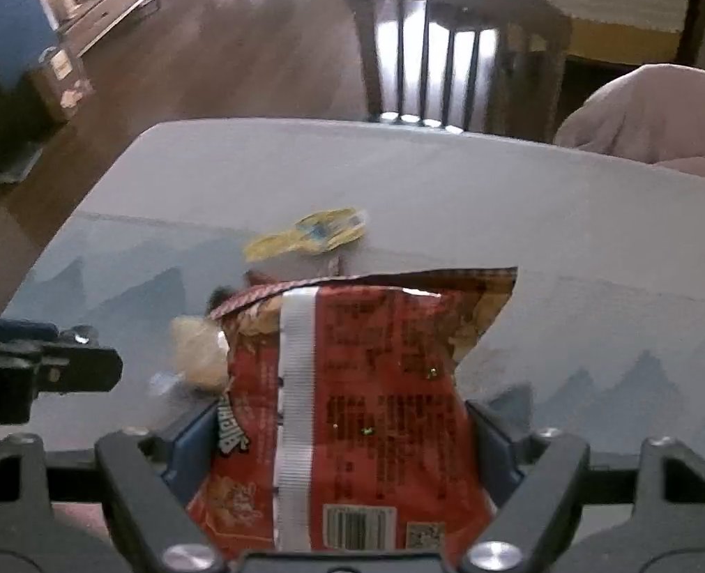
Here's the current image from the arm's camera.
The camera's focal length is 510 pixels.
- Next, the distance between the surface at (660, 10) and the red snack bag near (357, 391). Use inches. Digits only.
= 76.8
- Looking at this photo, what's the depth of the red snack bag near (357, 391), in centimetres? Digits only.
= 12.6
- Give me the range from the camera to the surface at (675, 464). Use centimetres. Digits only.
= 7.4
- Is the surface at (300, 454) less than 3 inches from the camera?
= No.
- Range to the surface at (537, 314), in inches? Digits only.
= 16.9
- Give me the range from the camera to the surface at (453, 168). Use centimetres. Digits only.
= 54.3
